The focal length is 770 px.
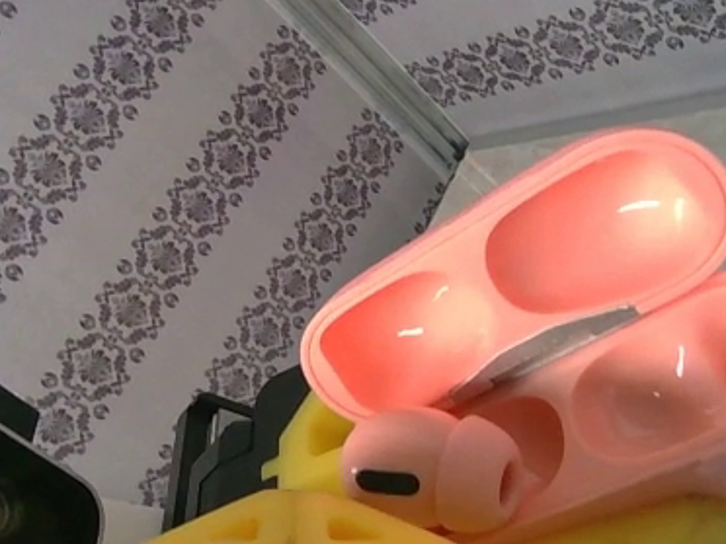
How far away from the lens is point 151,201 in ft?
2.309

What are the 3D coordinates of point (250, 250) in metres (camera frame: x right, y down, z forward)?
(-0.114, -0.022, 0.769)

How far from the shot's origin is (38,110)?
63.8cm

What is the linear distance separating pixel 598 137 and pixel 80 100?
0.650 meters

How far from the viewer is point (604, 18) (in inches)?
25.92

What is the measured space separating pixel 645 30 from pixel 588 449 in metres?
0.634

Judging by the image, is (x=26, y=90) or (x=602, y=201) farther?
(x=26, y=90)

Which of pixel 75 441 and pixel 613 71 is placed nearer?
pixel 75 441

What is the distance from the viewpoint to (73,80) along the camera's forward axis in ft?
2.154

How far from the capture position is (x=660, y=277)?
9.6 centimetres

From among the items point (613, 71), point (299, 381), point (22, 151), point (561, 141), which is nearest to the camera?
point (299, 381)

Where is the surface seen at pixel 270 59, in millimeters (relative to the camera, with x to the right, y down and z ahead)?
(-96, -220, 780)

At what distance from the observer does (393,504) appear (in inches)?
3.91

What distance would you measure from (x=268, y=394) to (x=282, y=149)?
0.667 m

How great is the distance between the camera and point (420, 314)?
109mm

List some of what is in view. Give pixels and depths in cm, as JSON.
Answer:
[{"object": "salmon earbud", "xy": [430, 470], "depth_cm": 9.9}, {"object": "open salmon charging case", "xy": [586, 272], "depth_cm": 10.0}]

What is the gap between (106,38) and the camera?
2.210 feet

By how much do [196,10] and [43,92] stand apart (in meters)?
0.175
